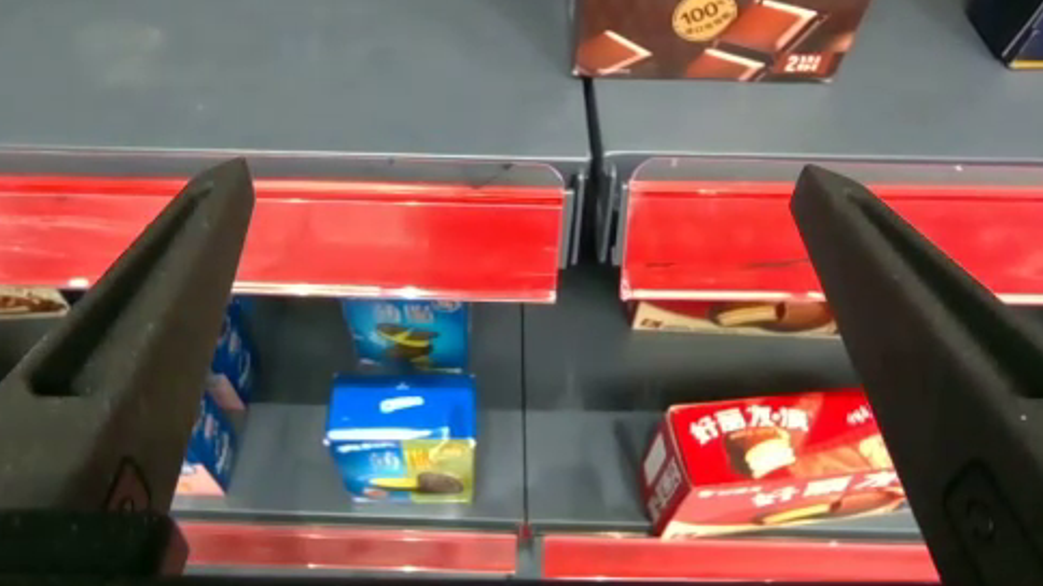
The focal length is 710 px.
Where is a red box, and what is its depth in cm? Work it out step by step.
Location: (761, 464)
Opposite edges: (763, 396), (777, 527)
Size in pixels = sqrt((777 - 763)**2 + (527 - 396)**2) = 132 px
Actual size ~ 8.9 cm
Depth = focal length * actual size / size in pixels = 710 * 8.9 / 132 = 47.9 cm
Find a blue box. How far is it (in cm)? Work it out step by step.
Location: (401, 419)
Opposite edges: (326, 438), (475, 438)
Size in pixels = 475 - 326 = 149 px
Actual size ~ 9.4 cm
Depth = focal length * actual size / size in pixels = 710 * 9.4 / 149 = 44.8 cm
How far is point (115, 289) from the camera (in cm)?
8.6
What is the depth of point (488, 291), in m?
0.249
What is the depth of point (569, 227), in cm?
24.1
